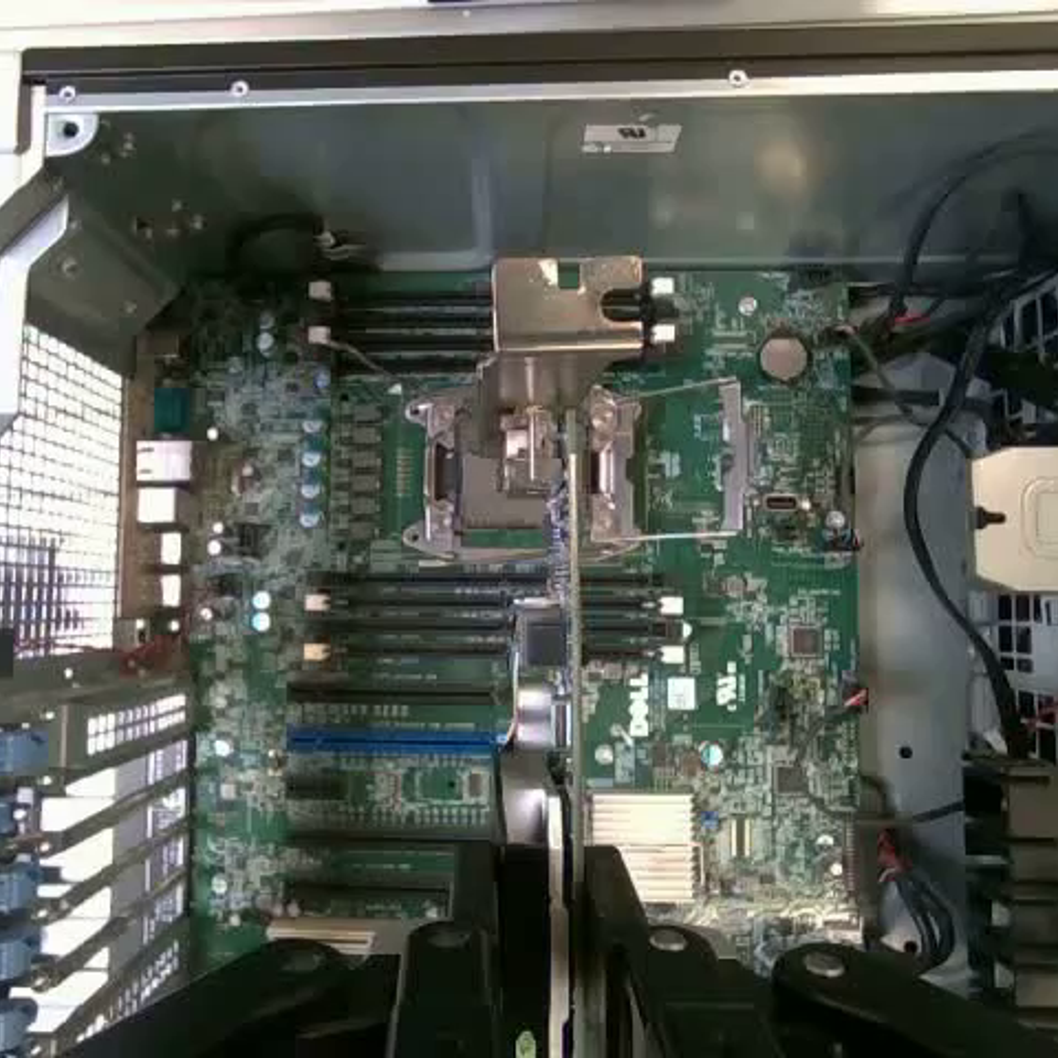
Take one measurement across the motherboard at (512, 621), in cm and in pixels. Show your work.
Real span ≈ 28.3 cm
Endpoints: (192, 624), (856, 619)
Span in pixels = √((856 - 192)² + (624 - 619)²) = 664 px
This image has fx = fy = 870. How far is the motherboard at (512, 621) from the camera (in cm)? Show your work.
Depth = focal length · real span / span in pixels = 870 · 28.3 / 664 = 37.1 cm
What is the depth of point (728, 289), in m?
0.376
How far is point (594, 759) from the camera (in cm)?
36.2
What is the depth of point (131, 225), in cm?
29.8
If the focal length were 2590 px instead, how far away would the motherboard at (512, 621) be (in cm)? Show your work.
Depth = focal length · real span / span in pixels = 2590 · 28.3 / 664 = 110.4 cm
